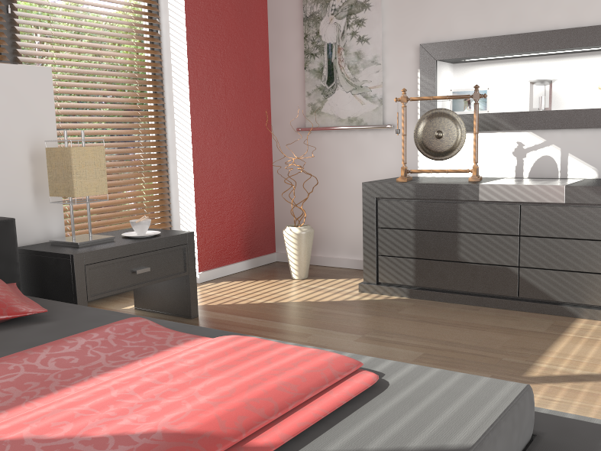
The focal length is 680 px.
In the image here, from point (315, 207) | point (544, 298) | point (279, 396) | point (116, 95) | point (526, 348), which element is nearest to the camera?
point (279, 396)

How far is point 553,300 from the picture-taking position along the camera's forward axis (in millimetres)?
3177

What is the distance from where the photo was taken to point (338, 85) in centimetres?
430

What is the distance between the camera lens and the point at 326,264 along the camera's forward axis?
178 inches

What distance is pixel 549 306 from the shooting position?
3.17m

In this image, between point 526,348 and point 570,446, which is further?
point 526,348

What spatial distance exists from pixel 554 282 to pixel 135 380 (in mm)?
2323

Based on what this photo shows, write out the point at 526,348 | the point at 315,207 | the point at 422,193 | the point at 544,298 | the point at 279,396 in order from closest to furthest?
the point at 279,396 → the point at 526,348 → the point at 544,298 → the point at 422,193 → the point at 315,207

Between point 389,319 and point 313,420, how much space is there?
6.38ft

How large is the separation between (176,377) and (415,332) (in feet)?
5.58

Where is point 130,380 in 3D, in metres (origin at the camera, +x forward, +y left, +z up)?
(1.43, 0.36, -0.33)

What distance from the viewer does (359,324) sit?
122 inches

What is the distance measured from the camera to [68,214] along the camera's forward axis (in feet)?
11.6

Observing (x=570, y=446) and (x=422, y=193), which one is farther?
(x=422, y=193)

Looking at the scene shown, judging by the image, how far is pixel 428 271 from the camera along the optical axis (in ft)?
11.5

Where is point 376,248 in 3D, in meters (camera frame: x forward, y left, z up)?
(3.68, -0.42, -0.12)

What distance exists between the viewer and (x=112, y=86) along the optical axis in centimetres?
372

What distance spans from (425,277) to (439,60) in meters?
1.30

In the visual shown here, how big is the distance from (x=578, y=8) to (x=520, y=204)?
111 cm

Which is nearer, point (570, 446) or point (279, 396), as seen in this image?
point (279, 396)

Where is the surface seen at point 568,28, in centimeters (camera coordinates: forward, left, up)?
(350, -138, 101)

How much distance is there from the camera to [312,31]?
4.35 m

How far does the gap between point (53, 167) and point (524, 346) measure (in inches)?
82.7
